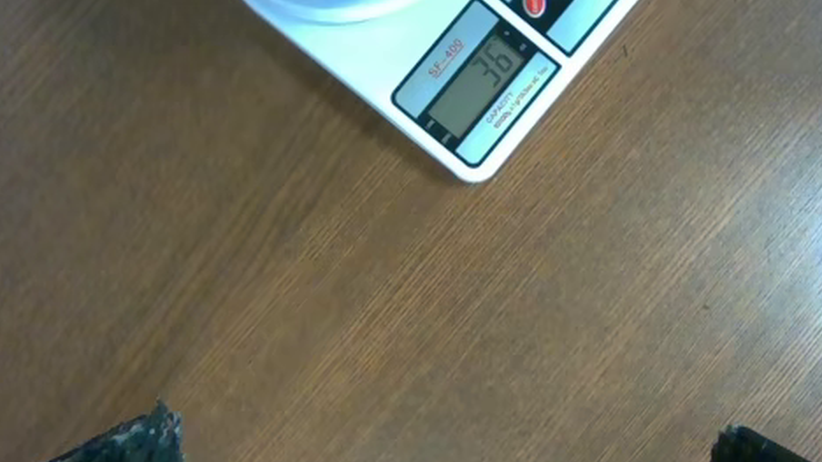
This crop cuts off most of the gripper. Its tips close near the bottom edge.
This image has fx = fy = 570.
1. in the cam frame, jaws up or down toward the scale near (459, 44)
In the camera picture, the vertical way to aim at the scale near (459, 44) is up.
2. tcp to the scale near (459, 44) along the approach axis, how far
Along the gripper's pointing direction, the scale near (459, 44) lies ahead of the fingertips by 0.228 m.
3. I need to line up with the scale near (459, 44). How far sideways?
Measured left/right from the fingertips, the scale near (459, 44) sits 0.003 m right.
